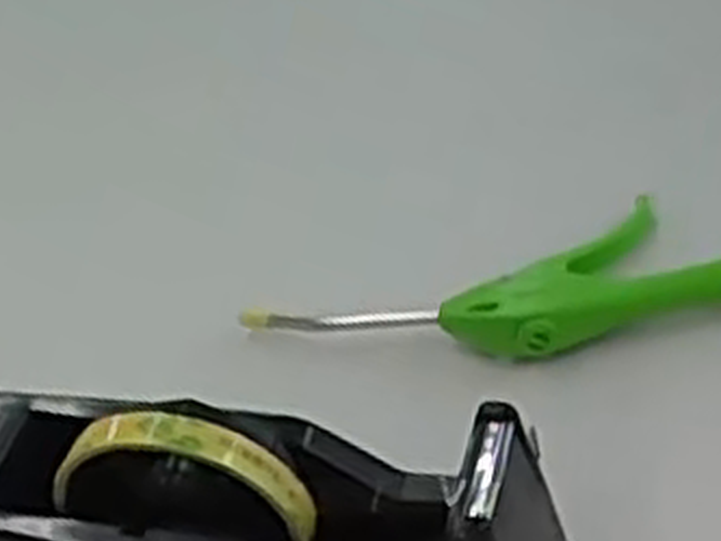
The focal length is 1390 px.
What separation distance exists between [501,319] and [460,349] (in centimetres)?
2.6

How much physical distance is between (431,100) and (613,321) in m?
0.766

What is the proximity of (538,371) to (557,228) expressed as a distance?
0.844 m

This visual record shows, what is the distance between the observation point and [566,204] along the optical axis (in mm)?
1372

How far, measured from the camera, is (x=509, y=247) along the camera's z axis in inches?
55.90

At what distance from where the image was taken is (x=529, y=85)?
1.252m

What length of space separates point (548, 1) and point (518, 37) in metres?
0.048

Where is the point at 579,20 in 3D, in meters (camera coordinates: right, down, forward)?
(0.191, -0.219, 1.206)

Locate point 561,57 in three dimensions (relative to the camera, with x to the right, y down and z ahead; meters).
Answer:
(0.183, -0.194, 1.254)

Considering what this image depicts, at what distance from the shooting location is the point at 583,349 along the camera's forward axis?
1.828 feet

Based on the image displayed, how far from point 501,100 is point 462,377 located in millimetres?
720

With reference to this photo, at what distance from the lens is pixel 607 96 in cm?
126.7

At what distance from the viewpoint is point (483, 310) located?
56.5 centimetres

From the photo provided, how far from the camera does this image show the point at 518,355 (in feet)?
1.859

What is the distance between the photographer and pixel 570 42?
123.5 centimetres

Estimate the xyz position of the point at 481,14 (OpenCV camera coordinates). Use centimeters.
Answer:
(10.5, -22.0, 119.5)

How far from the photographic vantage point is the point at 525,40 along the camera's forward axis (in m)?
1.222
